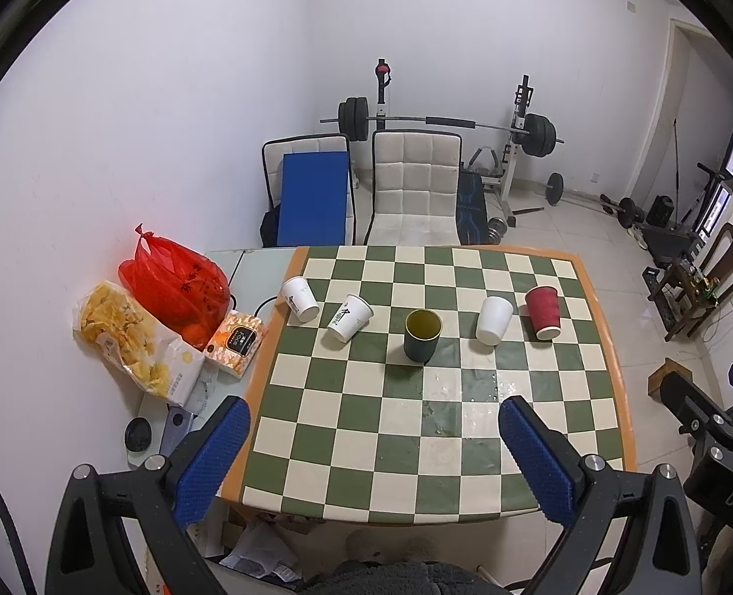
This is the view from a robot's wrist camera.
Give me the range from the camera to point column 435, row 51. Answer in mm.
1582 millimetres.
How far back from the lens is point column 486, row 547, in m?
0.826 metres.
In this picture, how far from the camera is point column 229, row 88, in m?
0.849 metres.
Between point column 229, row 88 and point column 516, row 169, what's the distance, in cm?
232.3 centimetres.
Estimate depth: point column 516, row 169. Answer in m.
2.263 metres.
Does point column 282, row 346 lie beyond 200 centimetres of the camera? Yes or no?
No.
